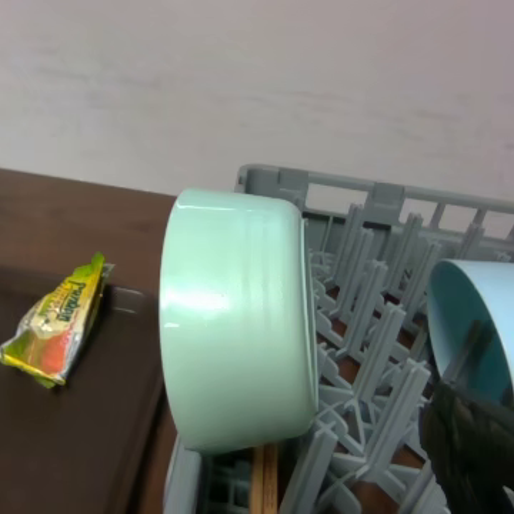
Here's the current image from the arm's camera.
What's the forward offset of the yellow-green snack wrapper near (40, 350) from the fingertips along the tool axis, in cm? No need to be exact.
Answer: 19 centimeters
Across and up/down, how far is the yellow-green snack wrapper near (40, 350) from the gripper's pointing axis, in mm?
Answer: 106 millimeters left and 124 millimeters down
